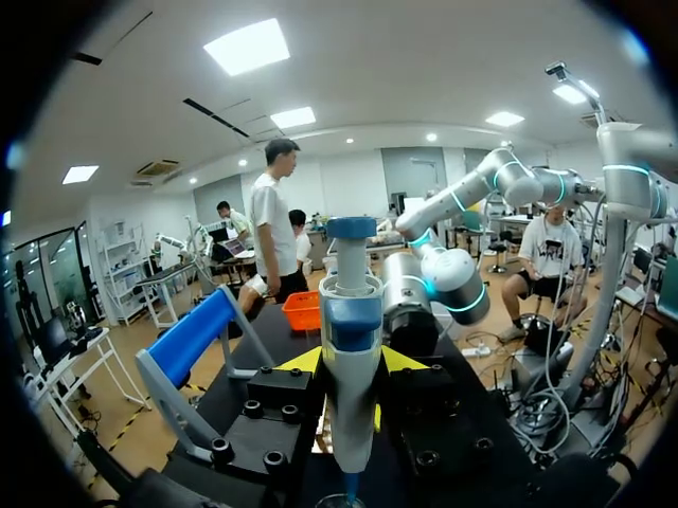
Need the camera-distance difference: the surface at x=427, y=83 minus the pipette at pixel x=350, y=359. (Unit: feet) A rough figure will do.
6
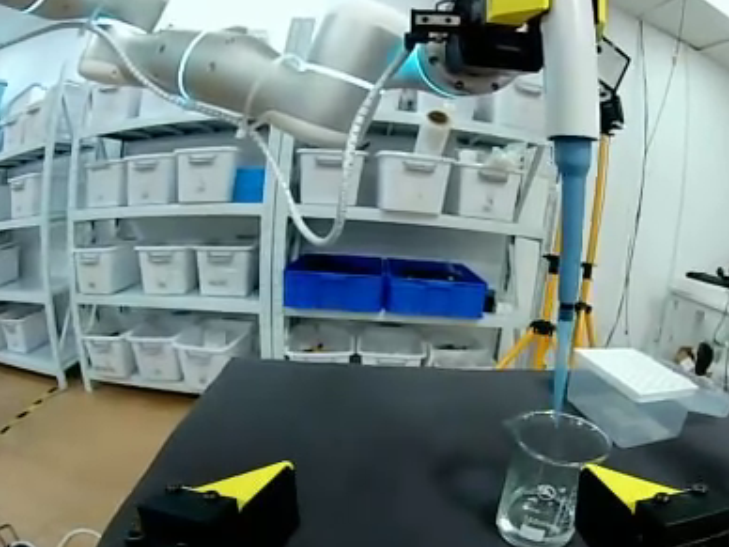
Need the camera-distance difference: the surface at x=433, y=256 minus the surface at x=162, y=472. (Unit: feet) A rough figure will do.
6
